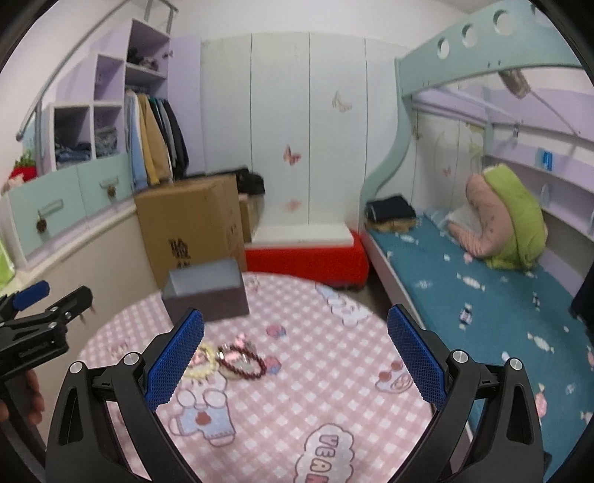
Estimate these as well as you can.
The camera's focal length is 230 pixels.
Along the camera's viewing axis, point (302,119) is 1.4m out.
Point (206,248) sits 1.0m from the camera.
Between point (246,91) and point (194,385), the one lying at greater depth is point (246,91).
